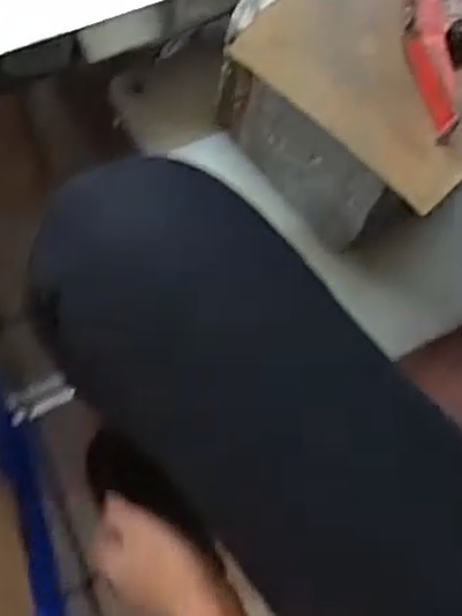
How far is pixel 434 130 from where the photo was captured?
17.18 inches

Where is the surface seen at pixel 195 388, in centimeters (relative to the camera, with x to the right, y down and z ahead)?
(-2.2, 4.4, 47.4)

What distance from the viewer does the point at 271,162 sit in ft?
1.843

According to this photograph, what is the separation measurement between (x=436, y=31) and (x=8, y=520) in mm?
577

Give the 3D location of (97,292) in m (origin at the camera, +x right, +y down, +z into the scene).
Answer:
(-0.076, -0.010, 0.449)

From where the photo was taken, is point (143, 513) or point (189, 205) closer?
point (189, 205)

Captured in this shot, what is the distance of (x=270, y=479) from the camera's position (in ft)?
1.569

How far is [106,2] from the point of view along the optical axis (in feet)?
1.605

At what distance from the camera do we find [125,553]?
58.8 cm

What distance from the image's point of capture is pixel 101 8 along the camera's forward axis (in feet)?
1.601

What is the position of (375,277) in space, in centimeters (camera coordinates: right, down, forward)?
(10.0, -2.4, 56.8)

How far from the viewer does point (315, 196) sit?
0.539 m

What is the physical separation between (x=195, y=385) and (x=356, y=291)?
0.510 feet

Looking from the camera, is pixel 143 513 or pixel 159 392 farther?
pixel 143 513

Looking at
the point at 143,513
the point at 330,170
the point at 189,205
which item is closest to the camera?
the point at 189,205

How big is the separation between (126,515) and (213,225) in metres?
0.249

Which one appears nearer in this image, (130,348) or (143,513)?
(130,348)

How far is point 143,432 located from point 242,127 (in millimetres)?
226

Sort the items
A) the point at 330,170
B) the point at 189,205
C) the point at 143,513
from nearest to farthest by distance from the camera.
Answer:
the point at 189,205
the point at 330,170
the point at 143,513

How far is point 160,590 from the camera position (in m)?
0.547

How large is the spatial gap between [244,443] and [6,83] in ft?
0.892

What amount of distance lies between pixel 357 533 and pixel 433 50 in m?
0.272

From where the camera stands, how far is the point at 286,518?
47.6 cm
